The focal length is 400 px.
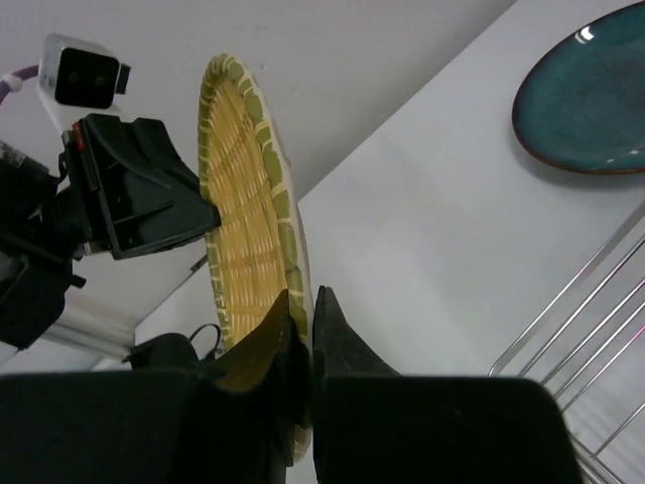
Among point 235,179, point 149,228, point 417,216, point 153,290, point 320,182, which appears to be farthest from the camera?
point 153,290

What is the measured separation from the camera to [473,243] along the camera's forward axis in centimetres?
42.6

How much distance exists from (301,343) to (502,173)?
1.370ft

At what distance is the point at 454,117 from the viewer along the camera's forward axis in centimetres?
53.2

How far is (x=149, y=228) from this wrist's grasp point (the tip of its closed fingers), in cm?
16.9

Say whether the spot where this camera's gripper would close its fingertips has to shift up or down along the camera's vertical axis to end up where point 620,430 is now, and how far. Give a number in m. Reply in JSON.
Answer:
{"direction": "down", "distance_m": 0.110}

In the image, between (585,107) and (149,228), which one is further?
(585,107)

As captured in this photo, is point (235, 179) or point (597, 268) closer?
point (235, 179)

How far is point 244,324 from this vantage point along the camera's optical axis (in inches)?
8.97

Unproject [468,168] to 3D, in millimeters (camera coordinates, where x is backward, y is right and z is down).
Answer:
(-477, 173, -91)

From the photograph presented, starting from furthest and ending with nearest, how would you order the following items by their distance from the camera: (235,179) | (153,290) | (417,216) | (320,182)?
1. (153,290)
2. (320,182)
3. (417,216)
4. (235,179)

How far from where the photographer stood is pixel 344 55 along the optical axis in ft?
1.903

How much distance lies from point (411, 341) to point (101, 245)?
302mm

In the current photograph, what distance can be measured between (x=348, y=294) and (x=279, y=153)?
1.294 ft

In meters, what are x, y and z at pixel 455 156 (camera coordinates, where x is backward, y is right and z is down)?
(-0.499, 0.164, -0.110)

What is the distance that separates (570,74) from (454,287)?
0.266 metres

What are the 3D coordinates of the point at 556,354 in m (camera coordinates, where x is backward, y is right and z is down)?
(-0.328, 0.193, 0.091)

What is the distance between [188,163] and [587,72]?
0.531 metres

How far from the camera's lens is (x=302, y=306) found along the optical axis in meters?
0.114

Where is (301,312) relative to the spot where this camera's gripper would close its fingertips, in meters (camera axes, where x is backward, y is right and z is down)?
(0.036, -0.001, 0.000)

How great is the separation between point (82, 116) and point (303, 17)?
0.352m

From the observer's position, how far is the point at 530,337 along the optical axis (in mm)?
345

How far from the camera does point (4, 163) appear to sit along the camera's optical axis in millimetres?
281

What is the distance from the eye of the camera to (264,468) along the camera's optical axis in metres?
0.063

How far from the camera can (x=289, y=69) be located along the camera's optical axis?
1.875 ft

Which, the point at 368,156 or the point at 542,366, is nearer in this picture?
the point at 542,366

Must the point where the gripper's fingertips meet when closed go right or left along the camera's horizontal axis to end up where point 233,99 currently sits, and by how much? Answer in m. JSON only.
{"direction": "left", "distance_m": 0.037}
